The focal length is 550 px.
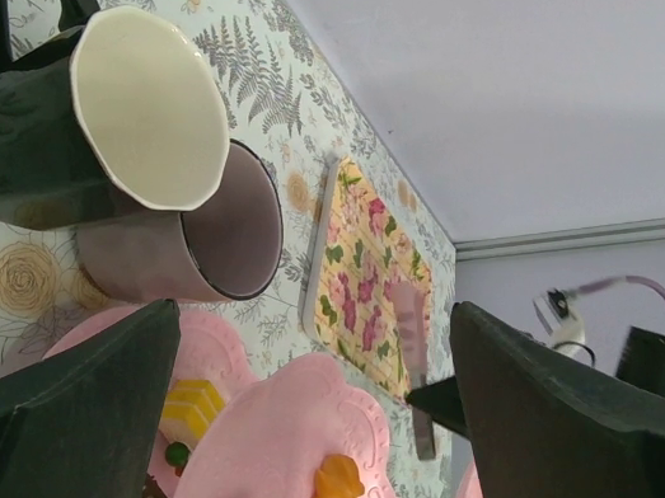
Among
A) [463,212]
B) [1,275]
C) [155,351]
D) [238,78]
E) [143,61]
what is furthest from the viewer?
[463,212]

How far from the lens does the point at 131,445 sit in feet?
0.367

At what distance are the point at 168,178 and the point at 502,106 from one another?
554mm

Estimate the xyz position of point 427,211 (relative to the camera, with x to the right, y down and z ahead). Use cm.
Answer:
(15.1, -6.0, 87.0)

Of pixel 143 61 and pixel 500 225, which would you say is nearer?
pixel 143 61

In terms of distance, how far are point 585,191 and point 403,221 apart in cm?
30.1

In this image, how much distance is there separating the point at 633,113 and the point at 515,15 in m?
0.234

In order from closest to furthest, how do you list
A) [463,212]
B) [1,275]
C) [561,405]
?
[561,405] → [1,275] → [463,212]

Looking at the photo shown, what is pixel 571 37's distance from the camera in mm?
579

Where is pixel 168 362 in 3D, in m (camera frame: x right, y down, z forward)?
(-0.042, 0.029, 0.138)

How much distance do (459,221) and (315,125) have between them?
46.2 cm

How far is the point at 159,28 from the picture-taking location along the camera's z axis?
224mm

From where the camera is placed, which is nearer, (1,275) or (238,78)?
(1,275)

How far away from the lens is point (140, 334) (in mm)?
117

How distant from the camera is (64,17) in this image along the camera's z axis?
20.5 centimetres

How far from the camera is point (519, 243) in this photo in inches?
38.95

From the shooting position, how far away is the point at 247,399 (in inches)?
9.18

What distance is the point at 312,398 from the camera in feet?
0.930

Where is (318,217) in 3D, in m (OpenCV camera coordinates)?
(-0.014, -0.032, 0.557)

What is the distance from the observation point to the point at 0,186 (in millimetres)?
222

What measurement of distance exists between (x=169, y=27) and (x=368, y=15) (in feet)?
1.315

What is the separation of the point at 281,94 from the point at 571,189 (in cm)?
52.9

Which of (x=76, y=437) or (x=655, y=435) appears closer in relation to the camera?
(x=655, y=435)
